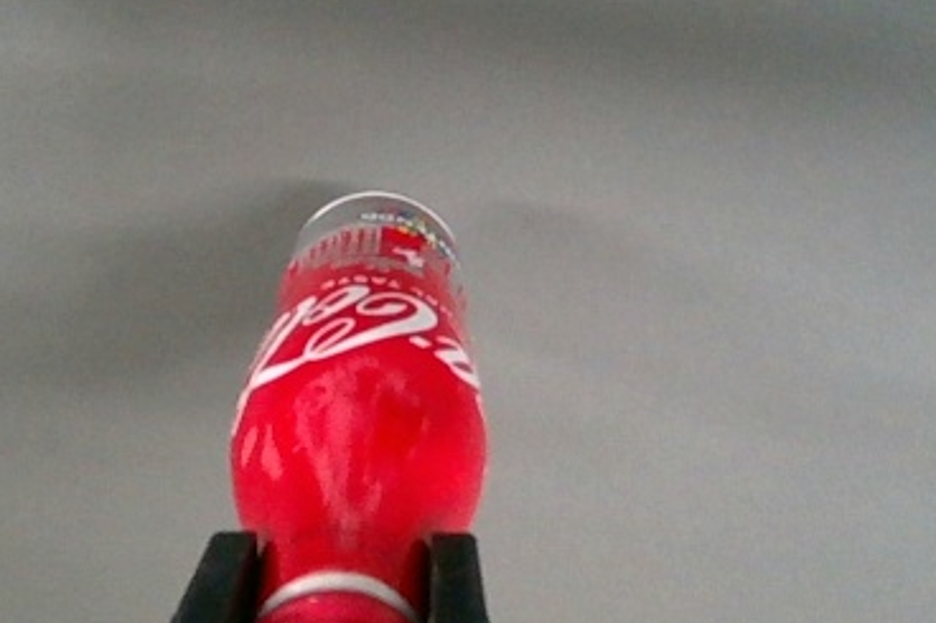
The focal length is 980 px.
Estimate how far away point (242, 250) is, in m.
0.365
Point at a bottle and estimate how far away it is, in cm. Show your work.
Position in the image: (359, 431)
Endpoints: (239, 516), (471, 518)
Apparent size = sqrt((471 - 239)^2 + (518 - 516)^2) = 232 px
Actual size ≈ 3.9 cm
Distance from the camera = focal length * actual size / apparent size = 980 * 3.9 / 232 = 16.5 cm
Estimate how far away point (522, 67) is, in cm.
35.0
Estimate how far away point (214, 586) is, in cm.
13.2
